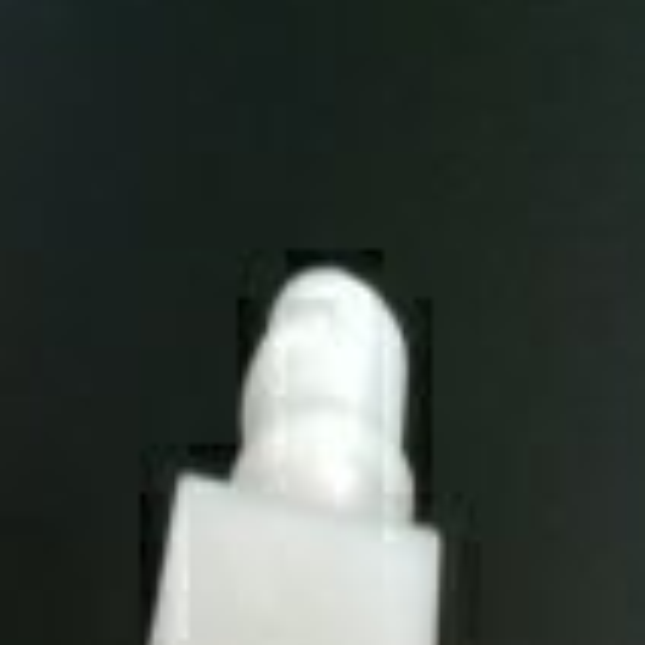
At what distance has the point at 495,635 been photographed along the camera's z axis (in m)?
0.137

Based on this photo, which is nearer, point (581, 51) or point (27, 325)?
point (27, 325)

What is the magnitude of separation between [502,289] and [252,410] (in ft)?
0.186

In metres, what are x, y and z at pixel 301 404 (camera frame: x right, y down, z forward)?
(-0.003, 0.006, 0.118)

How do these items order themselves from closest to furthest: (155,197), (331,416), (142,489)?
1. (331,416)
2. (142,489)
3. (155,197)

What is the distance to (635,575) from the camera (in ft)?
0.464

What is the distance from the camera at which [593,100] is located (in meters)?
0.180

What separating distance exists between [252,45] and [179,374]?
0.047 metres

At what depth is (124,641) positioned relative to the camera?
0.447 ft

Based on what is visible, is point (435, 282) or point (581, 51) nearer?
point (435, 282)

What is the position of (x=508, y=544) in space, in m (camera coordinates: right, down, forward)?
(0.028, 0.019, 0.143)

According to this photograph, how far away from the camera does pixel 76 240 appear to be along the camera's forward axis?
16.5 centimetres

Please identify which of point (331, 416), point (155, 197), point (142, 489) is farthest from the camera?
point (155, 197)

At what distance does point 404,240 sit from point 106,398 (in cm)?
5.3

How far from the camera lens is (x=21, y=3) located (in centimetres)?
18.9

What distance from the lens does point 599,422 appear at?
0.152 m

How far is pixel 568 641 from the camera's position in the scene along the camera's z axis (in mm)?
137

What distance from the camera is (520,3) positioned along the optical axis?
191 mm

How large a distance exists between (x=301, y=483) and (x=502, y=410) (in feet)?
0.169

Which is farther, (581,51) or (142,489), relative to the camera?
(581,51)

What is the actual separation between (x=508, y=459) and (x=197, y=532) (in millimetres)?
61

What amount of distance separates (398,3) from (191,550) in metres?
0.103

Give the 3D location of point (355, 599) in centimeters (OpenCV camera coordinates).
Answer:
(0.4, 1.7, 10.3)
